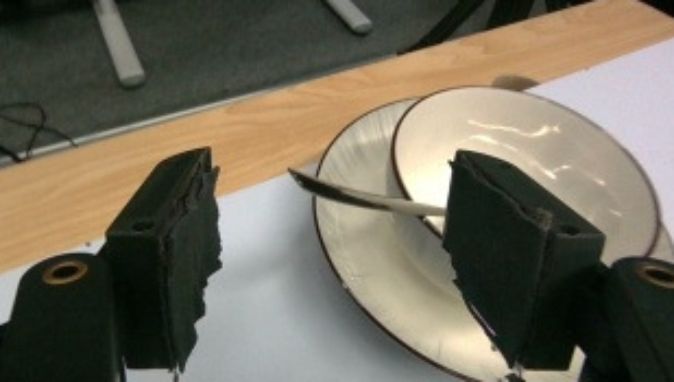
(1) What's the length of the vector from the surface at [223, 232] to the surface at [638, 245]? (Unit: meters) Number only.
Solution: 0.191
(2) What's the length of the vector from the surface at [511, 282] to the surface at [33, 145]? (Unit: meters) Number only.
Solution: 1.277
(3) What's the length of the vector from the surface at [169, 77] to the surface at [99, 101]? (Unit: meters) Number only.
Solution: 0.204
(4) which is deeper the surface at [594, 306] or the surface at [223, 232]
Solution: surface at [223, 232]
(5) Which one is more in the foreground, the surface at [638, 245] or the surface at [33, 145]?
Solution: surface at [638, 245]
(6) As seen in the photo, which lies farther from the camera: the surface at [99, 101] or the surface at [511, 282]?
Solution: surface at [99, 101]
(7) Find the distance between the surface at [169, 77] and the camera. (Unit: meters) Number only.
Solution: 1.305
